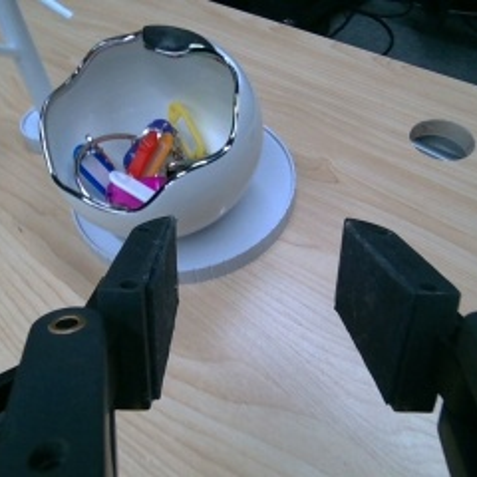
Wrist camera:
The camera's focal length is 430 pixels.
range to the bowl at pixel (156, 74)	0.306 m
width of the bowl at pixel (156, 74) in scene	0.125 m
